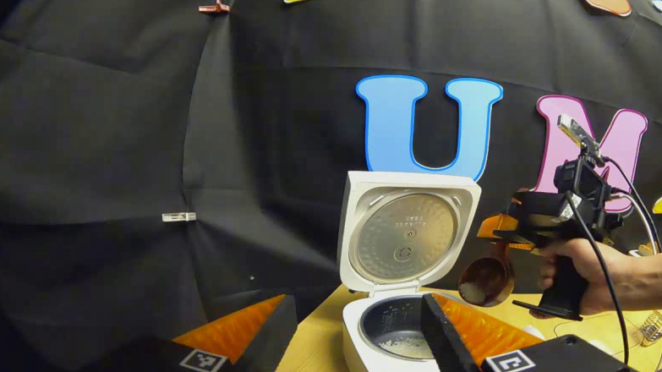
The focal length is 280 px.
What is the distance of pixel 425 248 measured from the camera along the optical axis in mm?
461

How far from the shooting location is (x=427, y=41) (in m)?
0.516

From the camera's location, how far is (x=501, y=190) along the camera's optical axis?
54.3 cm

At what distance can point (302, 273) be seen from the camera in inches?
32.84

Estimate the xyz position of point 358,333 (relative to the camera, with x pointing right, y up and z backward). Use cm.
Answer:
(3.6, -26.2, -36.5)

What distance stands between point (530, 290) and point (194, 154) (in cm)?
109.5

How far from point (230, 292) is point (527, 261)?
907 mm

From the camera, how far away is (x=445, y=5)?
47.3cm

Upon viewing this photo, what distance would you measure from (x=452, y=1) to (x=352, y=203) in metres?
0.600

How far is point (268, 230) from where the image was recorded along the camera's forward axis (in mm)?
804

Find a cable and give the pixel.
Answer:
[612,292]

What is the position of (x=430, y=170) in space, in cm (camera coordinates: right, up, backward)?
(22.8, 4.0, -59.0)

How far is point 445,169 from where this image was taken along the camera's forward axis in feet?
1.900

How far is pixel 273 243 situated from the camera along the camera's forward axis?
0.809m

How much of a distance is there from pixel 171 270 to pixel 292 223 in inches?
15.79

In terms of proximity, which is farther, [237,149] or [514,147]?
[237,149]

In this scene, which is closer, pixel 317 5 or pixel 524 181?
pixel 524 181

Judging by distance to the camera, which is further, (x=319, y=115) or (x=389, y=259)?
(x=319, y=115)
